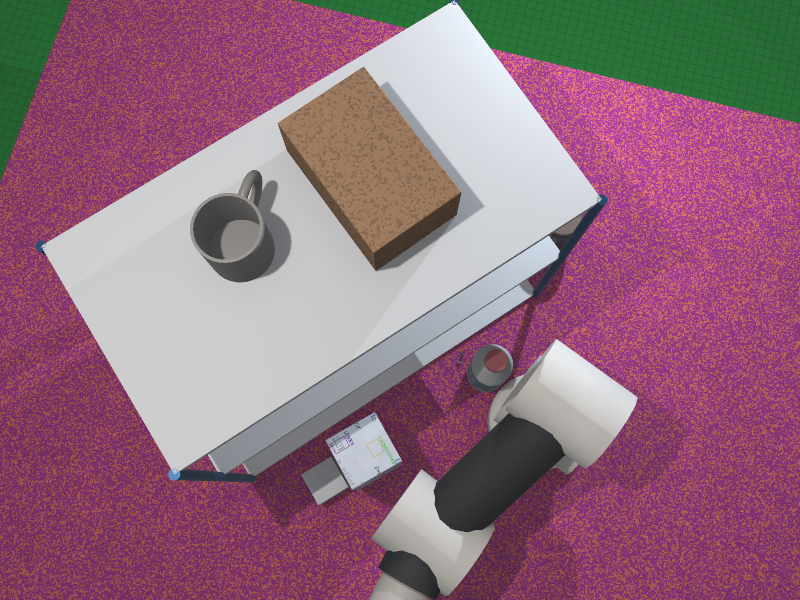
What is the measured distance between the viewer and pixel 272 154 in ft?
2.910

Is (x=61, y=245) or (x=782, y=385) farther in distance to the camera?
(x=782, y=385)

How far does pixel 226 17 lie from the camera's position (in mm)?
1408

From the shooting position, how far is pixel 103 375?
1282 millimetres

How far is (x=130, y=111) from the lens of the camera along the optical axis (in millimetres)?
1373

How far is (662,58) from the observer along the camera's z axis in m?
2.047

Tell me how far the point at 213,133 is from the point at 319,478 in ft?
1.877

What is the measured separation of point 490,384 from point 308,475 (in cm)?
28.6

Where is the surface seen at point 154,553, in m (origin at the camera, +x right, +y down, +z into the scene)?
(-0.352, 0.364, 1.228)

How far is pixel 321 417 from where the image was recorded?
4.127ft

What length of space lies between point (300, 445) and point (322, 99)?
59.2 centimetres

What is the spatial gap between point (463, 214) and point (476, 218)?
0.045 feet

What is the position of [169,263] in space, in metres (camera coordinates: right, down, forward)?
(-0.232, -0.037, 0.862)

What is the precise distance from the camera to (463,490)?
3.361 feet

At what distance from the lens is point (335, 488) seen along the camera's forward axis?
120.0cm

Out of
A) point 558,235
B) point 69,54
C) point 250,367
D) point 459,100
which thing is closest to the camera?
point 250,367

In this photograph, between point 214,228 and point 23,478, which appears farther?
point 23,478

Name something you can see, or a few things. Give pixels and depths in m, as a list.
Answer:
- cube (325, 480): 1.202 m
- box (364, 452): 1.058 m
